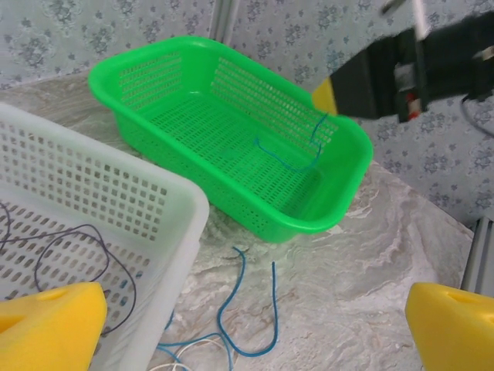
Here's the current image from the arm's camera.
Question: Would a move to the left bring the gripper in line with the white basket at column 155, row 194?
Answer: yep

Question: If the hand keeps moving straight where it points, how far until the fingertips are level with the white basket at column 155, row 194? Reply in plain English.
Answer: Something like 20.8cm.

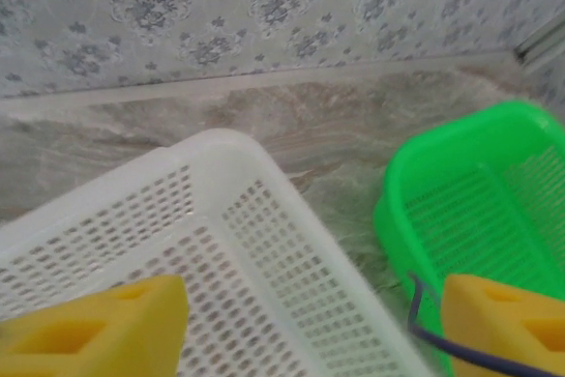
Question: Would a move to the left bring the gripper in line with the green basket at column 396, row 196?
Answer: nope

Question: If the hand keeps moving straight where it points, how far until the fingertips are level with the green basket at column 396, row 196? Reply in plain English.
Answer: Something like 22.6cm.

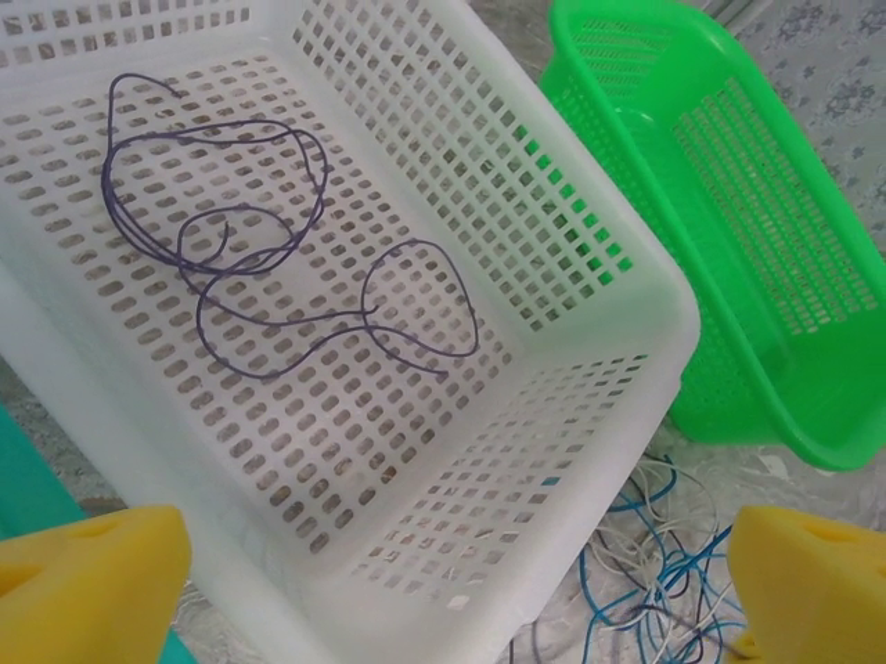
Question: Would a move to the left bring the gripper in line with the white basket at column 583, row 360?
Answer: nope

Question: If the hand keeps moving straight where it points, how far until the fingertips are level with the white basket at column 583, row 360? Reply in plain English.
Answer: Something like 20.5cm.

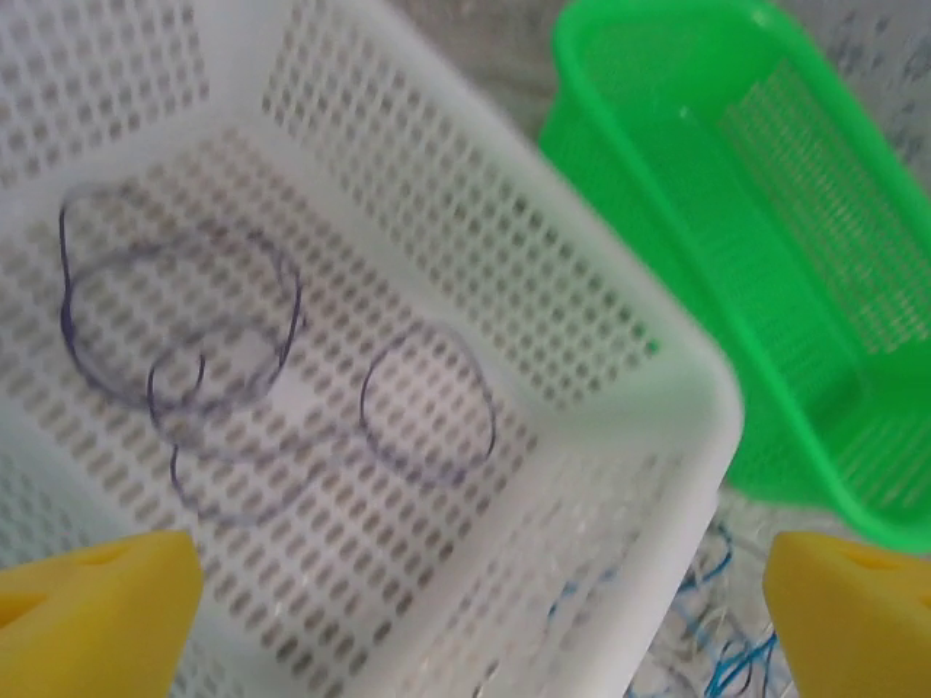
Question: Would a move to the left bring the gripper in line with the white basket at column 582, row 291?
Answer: nope

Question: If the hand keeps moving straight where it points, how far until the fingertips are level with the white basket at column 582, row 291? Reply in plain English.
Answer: Something like 19.7cm.

